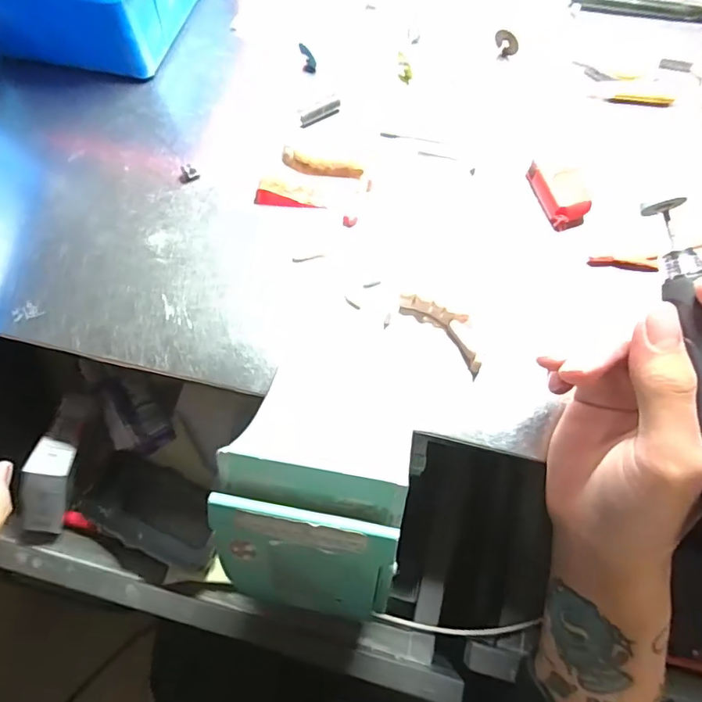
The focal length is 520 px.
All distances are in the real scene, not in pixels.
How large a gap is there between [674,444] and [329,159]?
249mm

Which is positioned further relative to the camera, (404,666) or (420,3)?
(420,3)

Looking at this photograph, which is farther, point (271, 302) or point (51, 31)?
point (51, 31)

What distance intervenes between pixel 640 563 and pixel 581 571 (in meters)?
0.028

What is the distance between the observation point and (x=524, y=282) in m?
0.296

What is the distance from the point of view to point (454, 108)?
348mm

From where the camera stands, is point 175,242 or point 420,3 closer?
point 175,242

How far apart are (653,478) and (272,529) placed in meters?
0.141

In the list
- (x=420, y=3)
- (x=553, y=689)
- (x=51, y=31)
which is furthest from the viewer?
(x=420, y=3)

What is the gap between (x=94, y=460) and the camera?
0.374 meters

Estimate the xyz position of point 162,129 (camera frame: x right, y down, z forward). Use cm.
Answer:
(-12.6, -14.9, 34.6)

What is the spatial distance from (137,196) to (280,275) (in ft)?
0.364

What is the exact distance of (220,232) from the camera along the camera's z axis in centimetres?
31.2

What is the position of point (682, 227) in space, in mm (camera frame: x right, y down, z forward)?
(191, -71, 297)

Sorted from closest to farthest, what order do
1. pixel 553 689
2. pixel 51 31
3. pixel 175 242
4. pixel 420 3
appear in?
pixel 553 689
pixel 175 242
pixel 51 31
pixel 420 3

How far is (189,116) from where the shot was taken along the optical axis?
0.349 meters

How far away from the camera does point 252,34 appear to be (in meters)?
0.380

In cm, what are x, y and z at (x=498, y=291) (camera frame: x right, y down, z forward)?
(8.4, -3.4, 29.5)

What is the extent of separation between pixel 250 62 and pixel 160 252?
6.38 inches

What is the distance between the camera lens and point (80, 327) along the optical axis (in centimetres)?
29.8

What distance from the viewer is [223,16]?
390 mm

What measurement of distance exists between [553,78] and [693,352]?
250mm

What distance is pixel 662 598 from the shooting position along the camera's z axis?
21.9 cm
